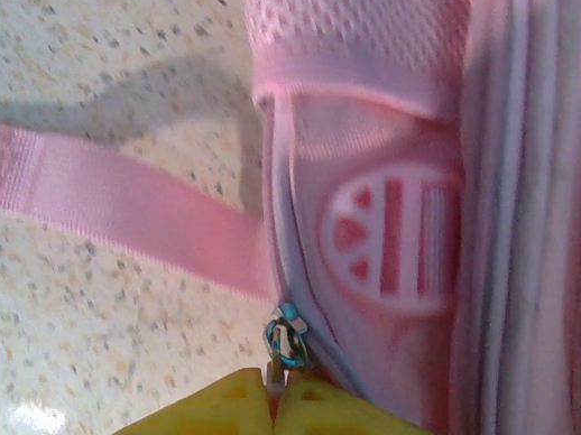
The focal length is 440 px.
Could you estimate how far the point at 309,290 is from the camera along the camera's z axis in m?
0.09

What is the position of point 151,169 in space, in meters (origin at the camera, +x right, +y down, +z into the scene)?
(-0.042, -0.015, 0.132)

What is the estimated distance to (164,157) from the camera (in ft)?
0.44

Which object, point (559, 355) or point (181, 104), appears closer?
point (559, 355)

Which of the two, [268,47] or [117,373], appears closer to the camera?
[268,47]

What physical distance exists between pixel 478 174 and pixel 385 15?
3.9 centimetres

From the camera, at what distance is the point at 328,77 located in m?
0.09

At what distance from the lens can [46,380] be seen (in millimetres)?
129

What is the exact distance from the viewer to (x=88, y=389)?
0.431 ft

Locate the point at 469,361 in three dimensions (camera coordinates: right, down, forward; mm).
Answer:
(38, 30, 92)

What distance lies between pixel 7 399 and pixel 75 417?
21 millimetres

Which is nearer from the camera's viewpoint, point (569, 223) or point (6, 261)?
point (569, 223)

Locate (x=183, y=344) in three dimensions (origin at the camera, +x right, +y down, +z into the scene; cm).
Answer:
(-3.4, 4.1, 13.6)

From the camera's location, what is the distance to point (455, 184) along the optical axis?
0.10 metres

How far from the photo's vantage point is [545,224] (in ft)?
0.30

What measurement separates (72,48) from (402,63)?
0.322 feet

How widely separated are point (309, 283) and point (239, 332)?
5.8 cm

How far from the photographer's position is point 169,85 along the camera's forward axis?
13.5cm

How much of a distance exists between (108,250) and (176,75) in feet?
0.19

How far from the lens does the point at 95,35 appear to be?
0.13 m

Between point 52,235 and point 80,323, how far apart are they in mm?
29
